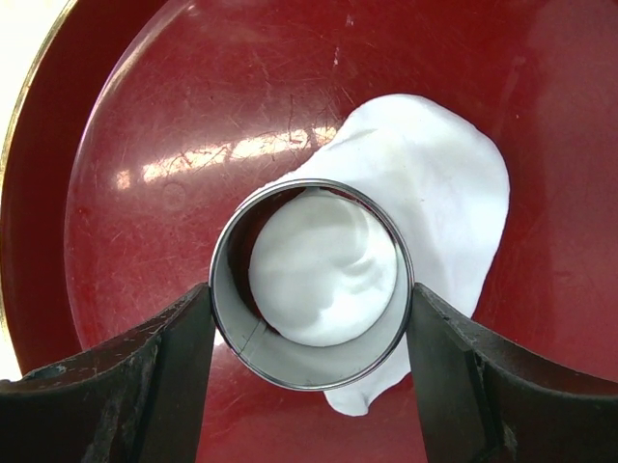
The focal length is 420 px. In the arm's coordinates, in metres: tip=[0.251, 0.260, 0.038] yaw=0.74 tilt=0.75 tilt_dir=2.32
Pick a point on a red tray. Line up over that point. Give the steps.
Red tray: at (590, 81)
Where the gripper would land: (314, 279)
Error right in the picture ≈ 0.106 m
Error up in the picture ≈ 0.078 m
Picture right, in the arm's axes = (cos(yaw), sin(yaw)) = (cos(0.74), sin(0.74)) = (0.738, 0.674)
Picture up, in the arm's axes = (-sin(yaw), cos(yaw)) = (-0.674, 0.738)
Move = error right × picture right + error up × picture up = 0.106 × (0.738, 0.674) + 0.078 × (-0.674, 0.738) = (0.026, 0.129) m
Target = tip + move = (0.251, 0.260) + (0.026, 0.129) = (0.277, 0.389) m
Distance to move = √(0.026² + 0.129²) = 0.132 m
Lined up before moving (within 0.02 m)? 0.132 ≥ 0.02, so no
